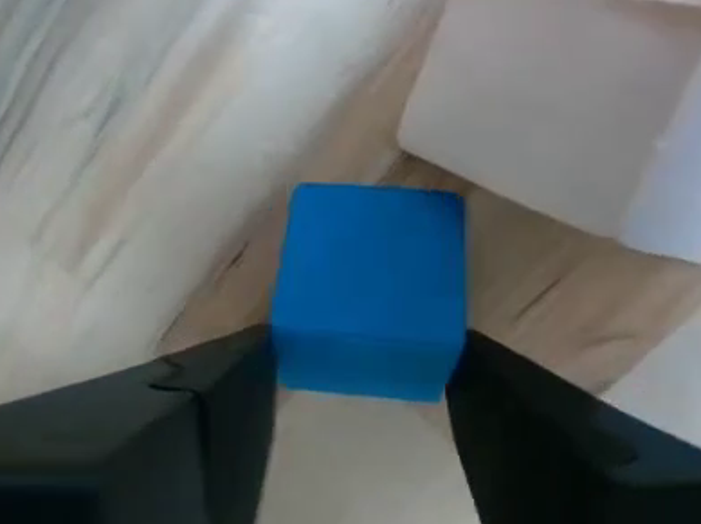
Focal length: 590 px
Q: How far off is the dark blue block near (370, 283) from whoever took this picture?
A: approximately 0.099 meters
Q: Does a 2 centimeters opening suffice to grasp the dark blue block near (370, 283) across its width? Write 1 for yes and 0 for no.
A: 0
